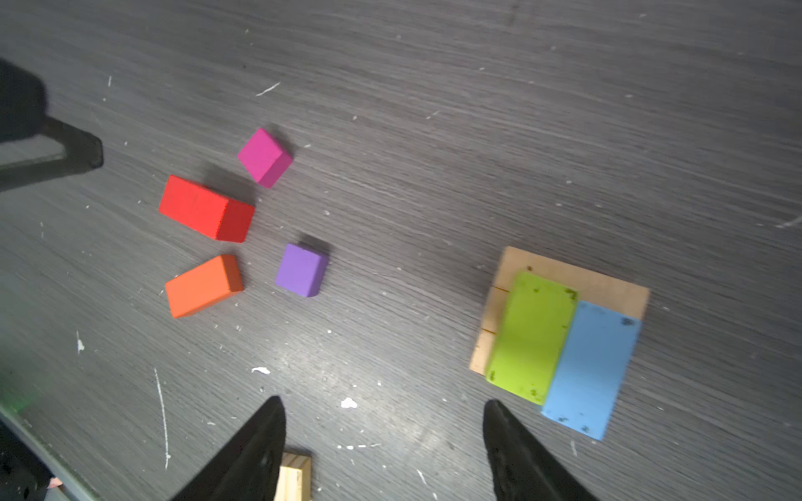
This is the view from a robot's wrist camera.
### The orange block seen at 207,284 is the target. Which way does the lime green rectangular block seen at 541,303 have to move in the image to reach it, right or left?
left

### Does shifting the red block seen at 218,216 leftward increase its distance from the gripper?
yes

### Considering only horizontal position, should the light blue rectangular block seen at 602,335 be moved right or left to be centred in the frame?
left

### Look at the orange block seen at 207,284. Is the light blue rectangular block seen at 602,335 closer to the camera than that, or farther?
closer

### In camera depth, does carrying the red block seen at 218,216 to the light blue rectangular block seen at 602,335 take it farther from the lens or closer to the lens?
closer

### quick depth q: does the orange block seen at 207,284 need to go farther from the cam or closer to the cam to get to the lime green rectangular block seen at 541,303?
closer

